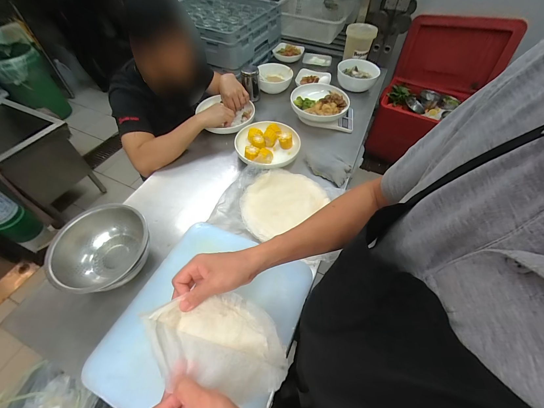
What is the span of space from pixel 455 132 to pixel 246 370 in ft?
1.30

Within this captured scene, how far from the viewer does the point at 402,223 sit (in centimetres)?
24.4

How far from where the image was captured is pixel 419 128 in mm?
1768

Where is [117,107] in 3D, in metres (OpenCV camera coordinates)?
(-0.522, -0.326, 0.819)

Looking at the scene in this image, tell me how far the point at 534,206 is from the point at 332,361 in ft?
0.78

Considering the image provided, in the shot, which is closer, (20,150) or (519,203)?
(519,203)

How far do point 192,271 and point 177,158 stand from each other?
585 mm

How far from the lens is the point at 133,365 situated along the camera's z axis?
0.46m

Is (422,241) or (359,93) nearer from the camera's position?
(422,241)

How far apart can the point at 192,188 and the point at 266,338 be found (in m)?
0.56

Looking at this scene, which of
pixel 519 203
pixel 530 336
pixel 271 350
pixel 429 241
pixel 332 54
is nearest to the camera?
pixel 530 336

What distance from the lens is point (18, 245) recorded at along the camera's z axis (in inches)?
50.31

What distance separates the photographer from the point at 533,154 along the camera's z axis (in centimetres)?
16.3

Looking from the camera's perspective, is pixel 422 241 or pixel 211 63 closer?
pixel 422 241

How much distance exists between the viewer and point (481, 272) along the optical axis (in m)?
0.16

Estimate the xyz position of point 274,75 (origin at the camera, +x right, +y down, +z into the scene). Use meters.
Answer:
(0.010, -0.593, 1.119)

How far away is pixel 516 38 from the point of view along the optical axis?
1.66m

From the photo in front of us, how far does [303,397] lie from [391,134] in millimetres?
1817

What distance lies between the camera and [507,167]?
175 mm

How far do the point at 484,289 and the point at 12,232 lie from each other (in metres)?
1.73

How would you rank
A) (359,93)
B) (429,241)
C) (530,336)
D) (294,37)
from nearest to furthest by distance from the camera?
1. (530,336)
2. (429,241)
3. (359,93)
4. (294,37)

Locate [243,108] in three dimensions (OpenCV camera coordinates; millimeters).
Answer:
(-113, -377, 950)

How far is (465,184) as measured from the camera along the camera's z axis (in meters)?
0.20
